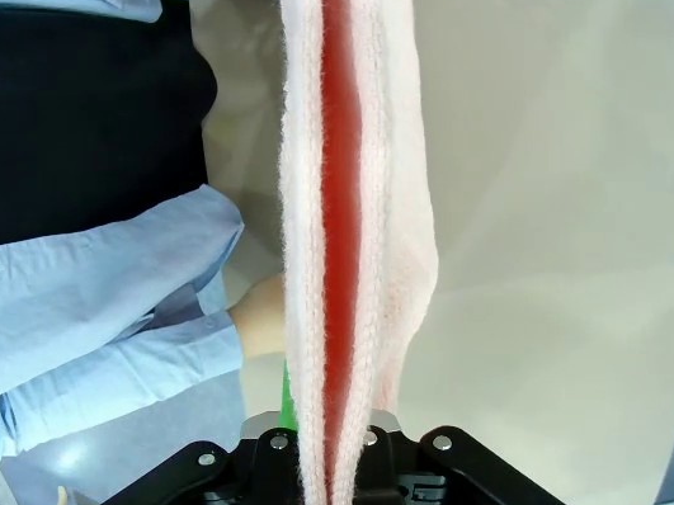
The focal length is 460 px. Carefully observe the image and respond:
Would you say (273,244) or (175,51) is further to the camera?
(273,244)

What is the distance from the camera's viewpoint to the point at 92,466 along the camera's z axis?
6.535 feet

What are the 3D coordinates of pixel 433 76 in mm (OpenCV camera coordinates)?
(100, -180, 442)

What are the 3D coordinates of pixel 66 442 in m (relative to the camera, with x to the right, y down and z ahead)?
(-1.430, 1.008, 2.001)

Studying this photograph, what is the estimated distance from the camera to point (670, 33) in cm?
36.5

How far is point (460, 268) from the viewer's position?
1.584 ft

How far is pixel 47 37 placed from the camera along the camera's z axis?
308 mm

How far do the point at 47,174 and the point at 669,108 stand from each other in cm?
60.8

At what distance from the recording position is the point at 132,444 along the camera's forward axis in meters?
1.856

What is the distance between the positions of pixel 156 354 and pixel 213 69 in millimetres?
324

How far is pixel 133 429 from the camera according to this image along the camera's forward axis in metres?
1.827

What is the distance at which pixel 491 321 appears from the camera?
48.8 cm

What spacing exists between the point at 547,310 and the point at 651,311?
133mm

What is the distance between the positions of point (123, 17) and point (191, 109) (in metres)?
0.130

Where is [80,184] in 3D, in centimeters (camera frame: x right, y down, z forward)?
(-22.3, -6.0, 35.5)

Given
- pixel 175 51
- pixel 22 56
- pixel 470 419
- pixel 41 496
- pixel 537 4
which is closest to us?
pixel 22 56

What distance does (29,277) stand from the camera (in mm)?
297

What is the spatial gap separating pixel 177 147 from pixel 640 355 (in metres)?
0.582

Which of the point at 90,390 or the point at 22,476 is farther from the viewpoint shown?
the point at 22,476

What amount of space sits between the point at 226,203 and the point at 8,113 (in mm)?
241

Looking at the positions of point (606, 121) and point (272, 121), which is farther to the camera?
point (272, 121)

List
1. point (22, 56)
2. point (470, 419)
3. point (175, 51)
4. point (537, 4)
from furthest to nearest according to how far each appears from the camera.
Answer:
point (470, 419) > point (175, 51) > point (537, 4) > point (22, 56)

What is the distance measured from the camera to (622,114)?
15.90 inches
